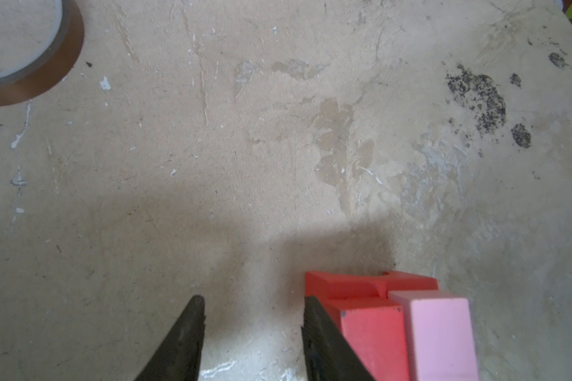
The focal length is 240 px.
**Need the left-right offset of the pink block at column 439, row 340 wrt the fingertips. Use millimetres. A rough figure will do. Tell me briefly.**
78 millimetres to the right, roughly.

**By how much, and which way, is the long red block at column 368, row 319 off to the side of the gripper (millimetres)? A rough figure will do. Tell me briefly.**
47 millimetres to the right or so.

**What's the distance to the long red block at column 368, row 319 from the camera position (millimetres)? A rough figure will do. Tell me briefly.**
Approximately 98 millimetres.

